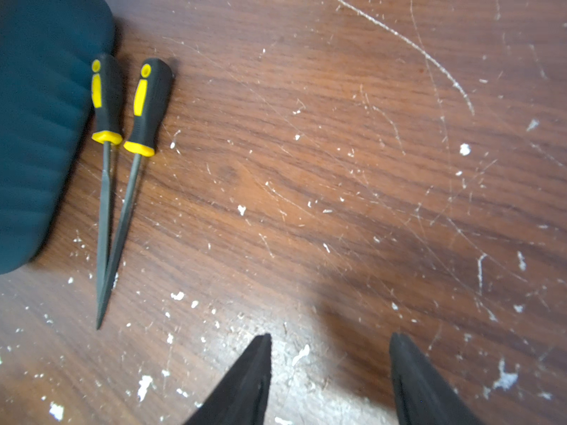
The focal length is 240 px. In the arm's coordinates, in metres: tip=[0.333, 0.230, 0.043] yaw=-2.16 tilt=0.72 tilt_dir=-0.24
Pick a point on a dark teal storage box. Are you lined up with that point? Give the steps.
Dark teal storage box: at (37, 41)
Where the gripper would land, going straight down: (343, 334)
Offset right in the picture ~ -0.185 m
Offset up in the picture ~ 0.160 m
Picture right, in the arm's axes = (cos(yaw), sin(yaw)) = (cos(-2.16), sin(-2.16)) = (-0.556, -0.831)
Picture up, in the arm's axes = (-sin(yaw), cos(yaw)) = (0.831, -0.556)
Move = offset right * picture right + offset up * picture up = -0.185 * (-0.556, -0.831) + 0.160 * (0.831, -0.556) = (0.236, 0.065) m
Goal = tip + move = (0.333, 0.230) + (0.236, 0.065) = (0.569, 0.295) m
Length of the move = sqrt(0.236**2 + 0.065**2) = 0.245 m
Lined up (within 0.02 m)? 0.245 >= 0.02, so no
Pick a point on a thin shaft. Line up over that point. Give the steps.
Thin shaft: at (124, 222)
Where the gripper would land, going straight down: (343, 334)
Offset right in the picture ~ -0.159 m
Offset up in the picture ~ 0.058 m
Picture right, in the arm's axes = (cos(yaw), sin(yaw)) = (cos(-2.16), sin(-2.16)) = (-0.556, -0.831)
Picture up, in the arm's axes = (-sin(yaw), cos(yaw)) = (0.831, -0.556)
Move = offset right * picture right + offset up * picture up = -0.159 * (-0.556, -0.831) + 0.058 * (0.831, -0.556) = (0.137, 0.100) m
Goal = tip + move = (0.333, 0.230) + (0.137, 0.100) = (0.470, 0.330) m
Length of the move = sqrt(0.137**2 + 0.100**2) = 0.170 m
Lined up before the move (within 0.02 m)? 0.170 >= 0.02, so no
